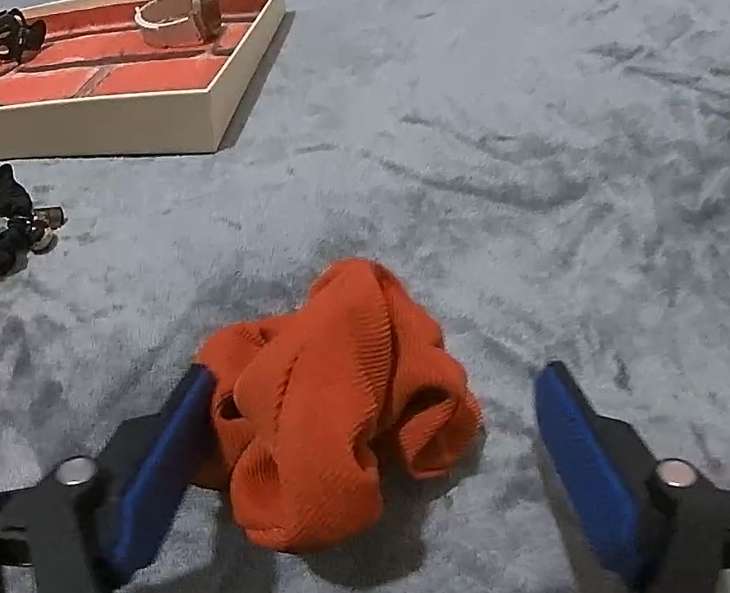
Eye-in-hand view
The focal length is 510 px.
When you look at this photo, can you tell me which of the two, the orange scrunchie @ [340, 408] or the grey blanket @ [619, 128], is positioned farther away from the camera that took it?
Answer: the grey blanket
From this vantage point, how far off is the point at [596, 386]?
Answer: 0.155 metres
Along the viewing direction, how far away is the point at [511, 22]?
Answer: 0.321 metres
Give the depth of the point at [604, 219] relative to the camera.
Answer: 0.203 metres
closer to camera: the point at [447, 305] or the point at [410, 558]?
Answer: the point at [410, 558]
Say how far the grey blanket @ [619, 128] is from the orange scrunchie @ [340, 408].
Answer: 0.228 metres
